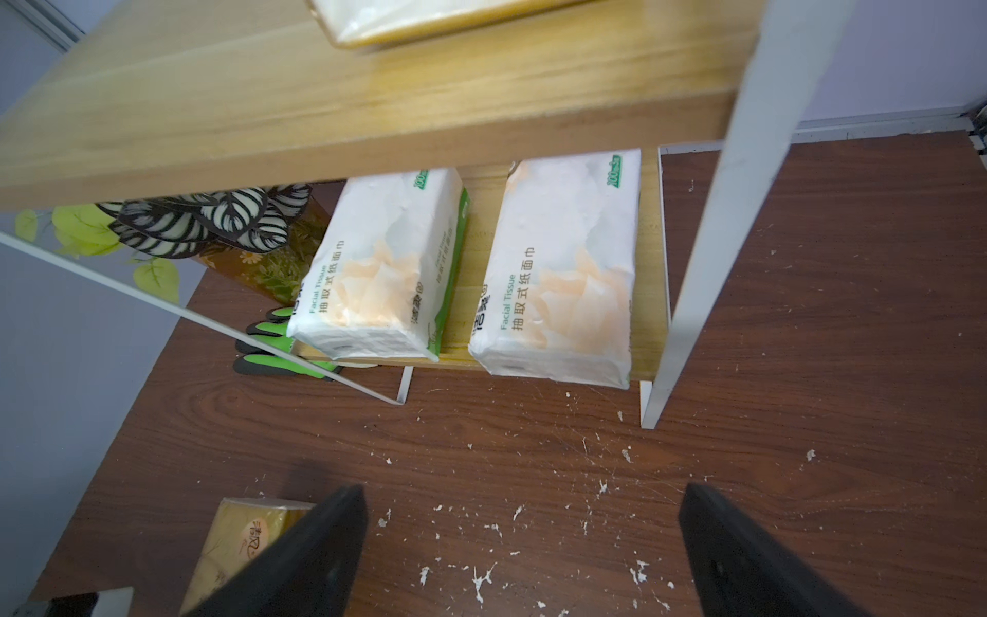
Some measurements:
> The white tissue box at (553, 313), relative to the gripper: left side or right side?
right
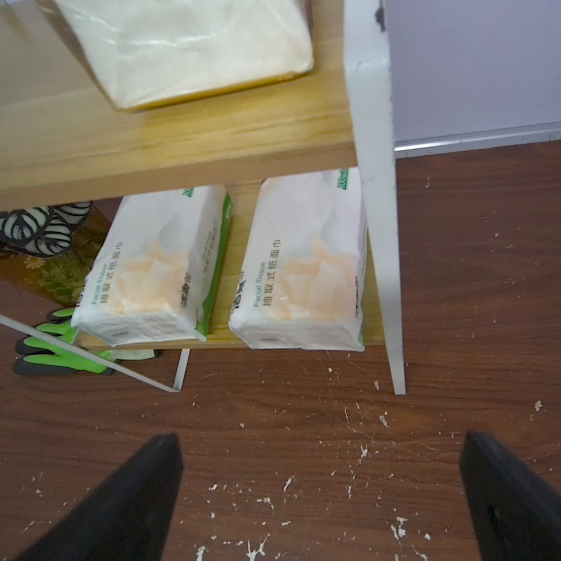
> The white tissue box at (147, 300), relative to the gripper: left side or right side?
left
